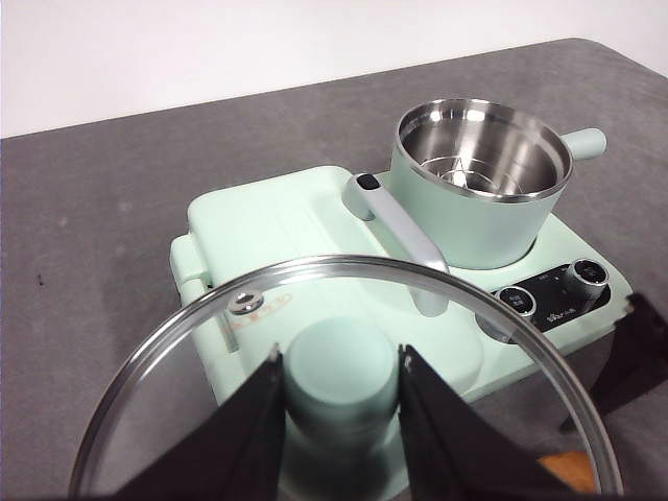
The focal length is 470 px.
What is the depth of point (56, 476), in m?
0.34
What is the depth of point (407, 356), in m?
0.11
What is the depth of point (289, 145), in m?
0.65
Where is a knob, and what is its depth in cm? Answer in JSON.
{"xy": [586, 277], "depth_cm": 41.6}
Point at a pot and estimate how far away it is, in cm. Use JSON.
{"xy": [481, 171], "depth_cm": 49.7}
